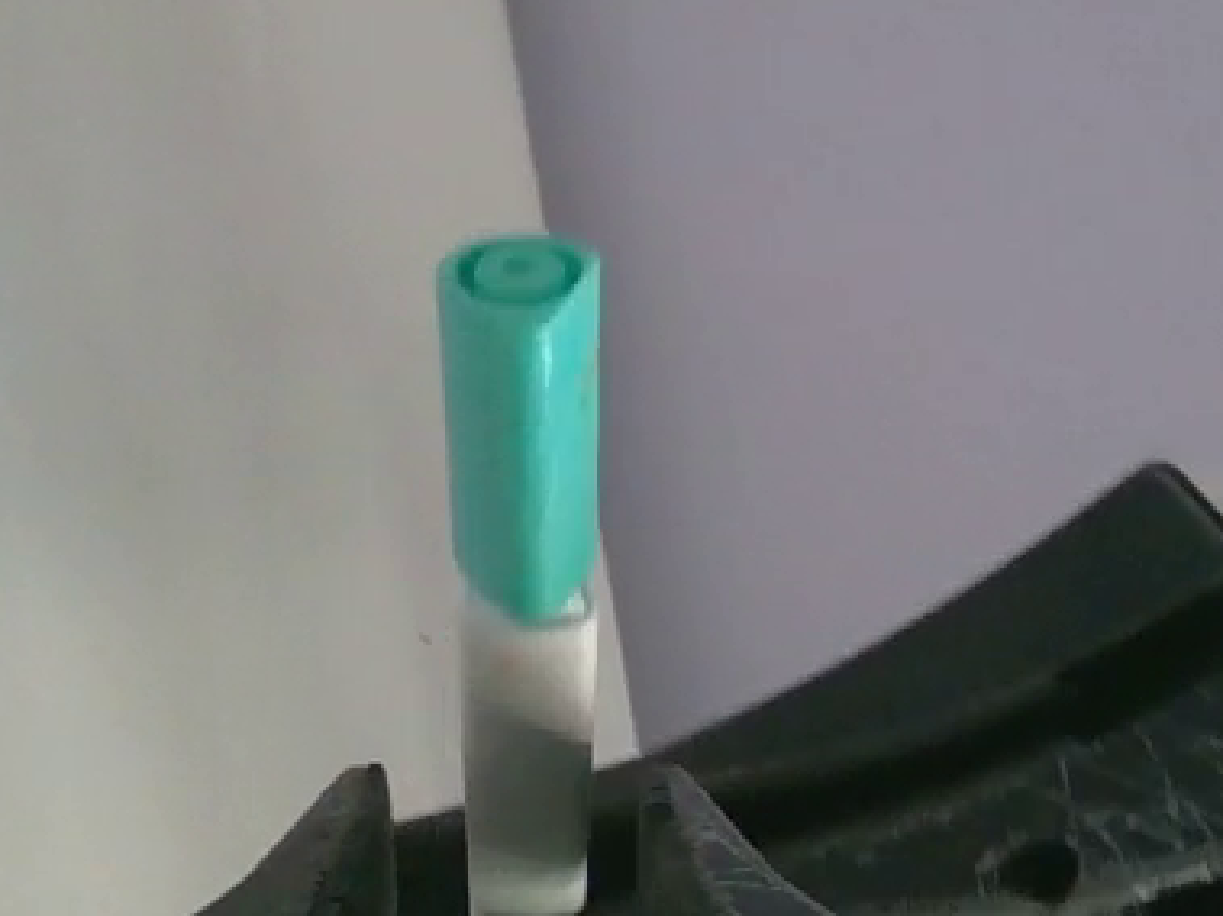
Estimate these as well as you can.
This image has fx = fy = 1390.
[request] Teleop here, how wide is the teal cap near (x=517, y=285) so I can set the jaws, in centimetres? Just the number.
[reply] 1.2
